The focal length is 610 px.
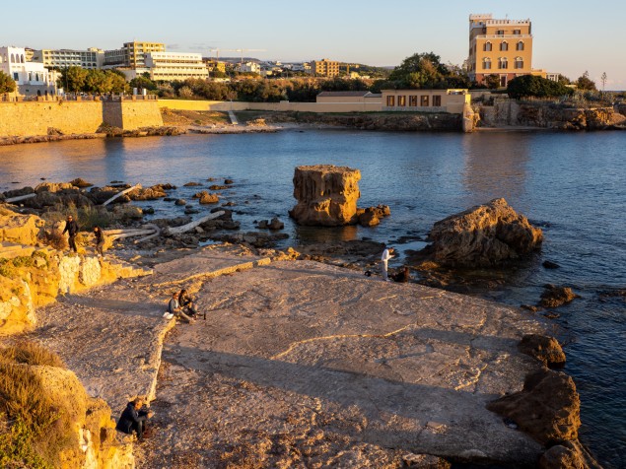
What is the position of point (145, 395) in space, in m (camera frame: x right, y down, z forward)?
(-3.81, 3.67, 13.88)

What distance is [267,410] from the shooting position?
46.0 feet

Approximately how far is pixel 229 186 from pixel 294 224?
1694 cm

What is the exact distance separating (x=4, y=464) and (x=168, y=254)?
1971cm

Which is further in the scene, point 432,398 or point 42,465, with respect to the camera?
point 432,398

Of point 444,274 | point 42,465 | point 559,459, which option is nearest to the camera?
point 42,465

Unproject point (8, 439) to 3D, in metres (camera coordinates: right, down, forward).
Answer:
(-4.19, 2.82, 8.38)

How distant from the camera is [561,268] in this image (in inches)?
1104

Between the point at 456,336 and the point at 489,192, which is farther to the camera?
the point at 489,192

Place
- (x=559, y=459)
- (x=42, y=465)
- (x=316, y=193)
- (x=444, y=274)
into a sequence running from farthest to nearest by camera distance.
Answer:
1. (x=316, y=193)
2. (x=444, y=274)
3. (x=559, y=459)
4. (x=42, y=465)

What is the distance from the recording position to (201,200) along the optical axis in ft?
146

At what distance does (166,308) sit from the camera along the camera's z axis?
1944 centimetres

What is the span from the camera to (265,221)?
37812 mm

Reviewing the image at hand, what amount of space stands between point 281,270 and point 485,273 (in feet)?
31.2

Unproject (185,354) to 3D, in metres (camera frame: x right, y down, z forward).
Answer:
(-3.46, 3.26, 16.58)

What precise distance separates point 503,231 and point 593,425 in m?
16.1

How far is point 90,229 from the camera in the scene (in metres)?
33.0

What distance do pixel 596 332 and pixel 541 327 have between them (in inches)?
77.2

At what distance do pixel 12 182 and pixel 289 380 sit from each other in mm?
45626

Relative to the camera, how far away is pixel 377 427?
13523 millimetres

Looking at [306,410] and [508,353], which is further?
[508,353]

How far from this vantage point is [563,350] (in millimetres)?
18906

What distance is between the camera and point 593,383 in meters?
16.9
